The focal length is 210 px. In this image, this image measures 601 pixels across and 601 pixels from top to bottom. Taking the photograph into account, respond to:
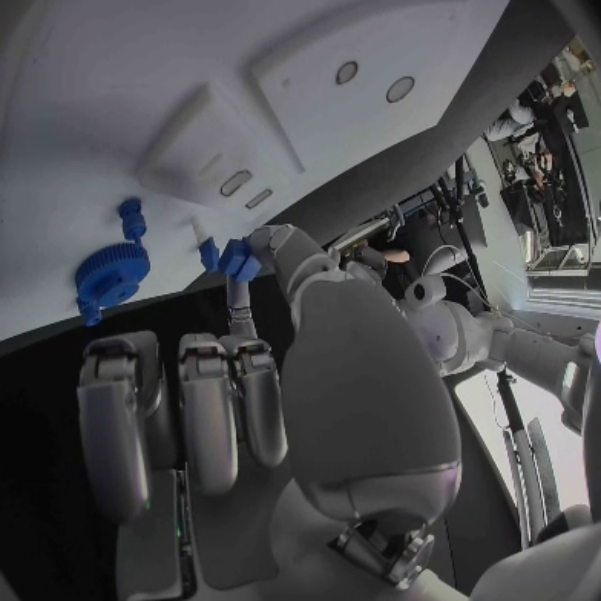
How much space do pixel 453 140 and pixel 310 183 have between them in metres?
0.283

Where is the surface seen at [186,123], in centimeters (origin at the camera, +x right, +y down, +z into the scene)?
(-4.7, -6.1, 6.7)

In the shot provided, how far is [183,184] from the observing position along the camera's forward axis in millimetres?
96

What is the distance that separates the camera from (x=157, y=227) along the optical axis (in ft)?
0.405

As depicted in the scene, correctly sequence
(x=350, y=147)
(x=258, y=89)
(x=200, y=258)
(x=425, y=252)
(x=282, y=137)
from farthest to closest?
1. (x=425, y=252)
2. (x=200, y=258)
3. (x=350, y=147)
4. (x=282, y=137)
5. (x=258, y=89)

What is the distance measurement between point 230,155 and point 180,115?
0.036 metres

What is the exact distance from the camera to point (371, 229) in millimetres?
1614

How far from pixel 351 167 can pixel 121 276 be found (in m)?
0.250

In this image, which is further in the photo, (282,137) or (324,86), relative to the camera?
(282,137)

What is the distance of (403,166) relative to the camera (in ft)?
0.971

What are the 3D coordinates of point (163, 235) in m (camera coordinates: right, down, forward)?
(-0.107, -0.042, 0.137)

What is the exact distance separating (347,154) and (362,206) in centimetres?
27.7

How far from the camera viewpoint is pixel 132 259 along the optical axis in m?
0.114

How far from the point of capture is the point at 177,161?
7.9 centimetres

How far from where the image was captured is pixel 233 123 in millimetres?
81

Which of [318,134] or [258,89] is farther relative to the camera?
[318,134]

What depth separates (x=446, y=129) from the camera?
214 millimetres

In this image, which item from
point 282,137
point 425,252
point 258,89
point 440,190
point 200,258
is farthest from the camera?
point 425,252

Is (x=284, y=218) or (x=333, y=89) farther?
(x=284, y=218)

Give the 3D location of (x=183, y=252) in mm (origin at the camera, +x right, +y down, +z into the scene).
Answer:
(-116, -40, 182)

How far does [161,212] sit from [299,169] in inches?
4.39

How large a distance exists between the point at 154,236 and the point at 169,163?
74mm

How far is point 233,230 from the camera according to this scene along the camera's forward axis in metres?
0.209
